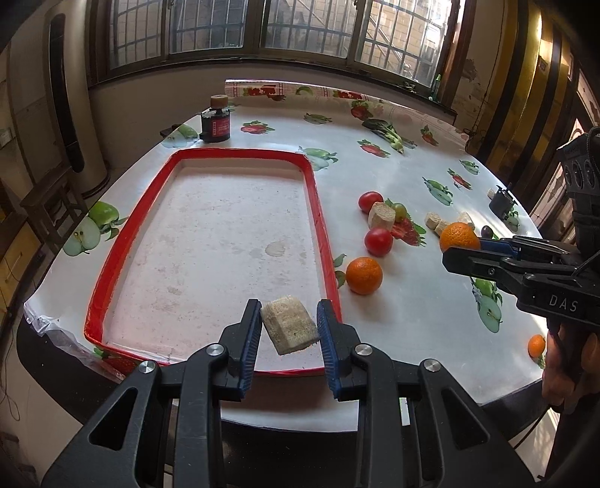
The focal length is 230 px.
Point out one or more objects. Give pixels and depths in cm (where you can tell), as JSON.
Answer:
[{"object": "beige loofah-like chunk", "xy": [288, 325], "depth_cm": 10.5}, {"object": "red-rimmed tray", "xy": [113, 259], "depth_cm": 17.3}, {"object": "green tomato", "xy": [399, 211], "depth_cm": 28.9}, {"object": "cork lid", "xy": [219, 101], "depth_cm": 35.2}, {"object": "small orange", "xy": [536, 345]}, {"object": "black cup", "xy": [503, 201]}]

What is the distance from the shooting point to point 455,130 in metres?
0.61

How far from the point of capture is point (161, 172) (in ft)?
0.88

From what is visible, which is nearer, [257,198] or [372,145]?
[257,198]

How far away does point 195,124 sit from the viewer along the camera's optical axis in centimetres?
41.7

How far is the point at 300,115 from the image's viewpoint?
569 millimetres

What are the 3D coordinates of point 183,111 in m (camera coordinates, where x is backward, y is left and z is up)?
(-1.300, 0.730, 0.944)

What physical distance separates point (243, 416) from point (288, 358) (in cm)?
6.0

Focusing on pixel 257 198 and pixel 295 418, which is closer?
pixel 295 418

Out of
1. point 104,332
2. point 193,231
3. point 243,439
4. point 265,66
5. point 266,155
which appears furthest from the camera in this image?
point 265,66

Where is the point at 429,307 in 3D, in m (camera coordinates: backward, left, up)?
(-0.213, -0.156, -0.067)

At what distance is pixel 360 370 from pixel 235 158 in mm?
335

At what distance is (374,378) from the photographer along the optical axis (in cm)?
6.4

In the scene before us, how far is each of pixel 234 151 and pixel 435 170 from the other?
474mm

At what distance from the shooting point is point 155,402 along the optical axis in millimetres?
55

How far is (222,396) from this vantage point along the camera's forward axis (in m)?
0.07

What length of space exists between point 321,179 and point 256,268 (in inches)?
7.73

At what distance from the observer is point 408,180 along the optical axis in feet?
1.30
